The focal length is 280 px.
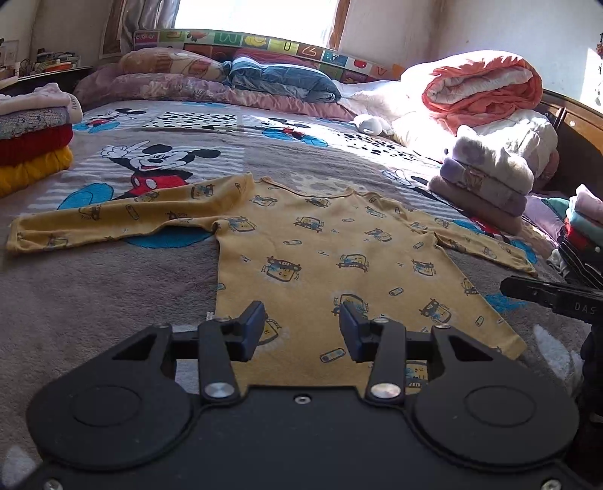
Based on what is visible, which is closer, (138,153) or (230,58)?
(138,153)

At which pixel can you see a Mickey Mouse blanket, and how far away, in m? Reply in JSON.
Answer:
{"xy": [158, 166], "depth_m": 0.384}

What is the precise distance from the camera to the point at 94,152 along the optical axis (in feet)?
1.320

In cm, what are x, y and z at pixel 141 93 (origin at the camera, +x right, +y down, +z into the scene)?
(-73.9, -68.2, 99.2)

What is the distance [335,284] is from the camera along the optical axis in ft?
0.789

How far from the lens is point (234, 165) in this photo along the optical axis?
1.447ft

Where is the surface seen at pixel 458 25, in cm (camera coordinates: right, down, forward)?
(107.3, -150.4, 126.3)

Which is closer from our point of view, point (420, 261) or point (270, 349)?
point (270, 349)

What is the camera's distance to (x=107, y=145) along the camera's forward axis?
1.472ft

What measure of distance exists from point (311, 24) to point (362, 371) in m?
1.905

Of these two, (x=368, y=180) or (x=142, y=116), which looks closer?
(x=368, y=180)

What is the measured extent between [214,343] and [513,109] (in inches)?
46.14

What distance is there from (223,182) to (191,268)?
0.138m

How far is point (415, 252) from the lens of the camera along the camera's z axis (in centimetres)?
32.6

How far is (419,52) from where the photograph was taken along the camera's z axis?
62.14 inches

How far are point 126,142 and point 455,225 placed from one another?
2.172ft

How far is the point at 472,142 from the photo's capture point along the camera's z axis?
48.9 centimetres

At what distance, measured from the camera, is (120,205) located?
24.6 cm
